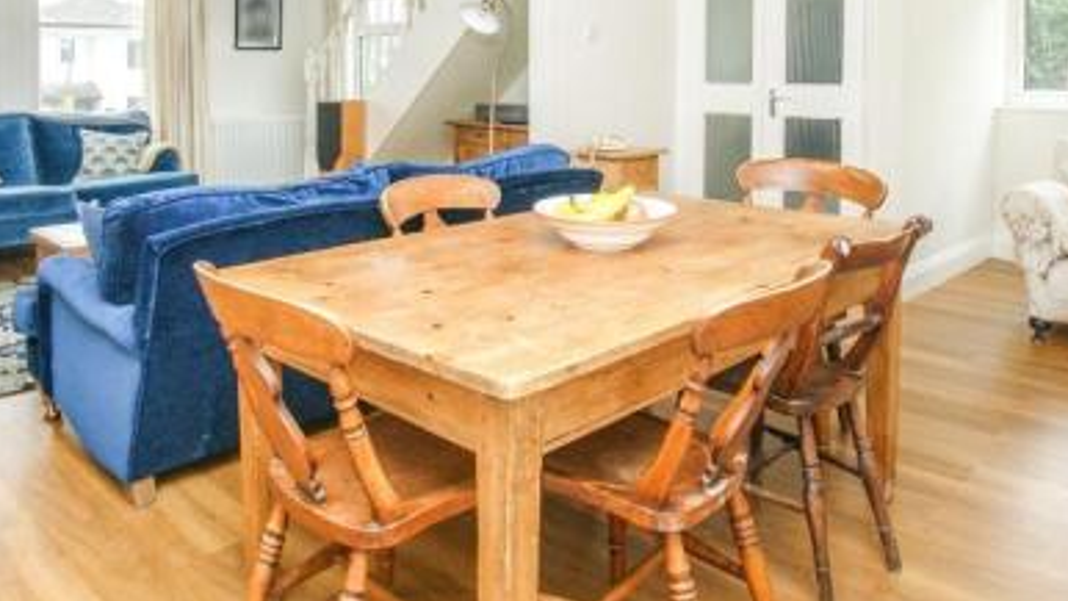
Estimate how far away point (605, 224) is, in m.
1.907
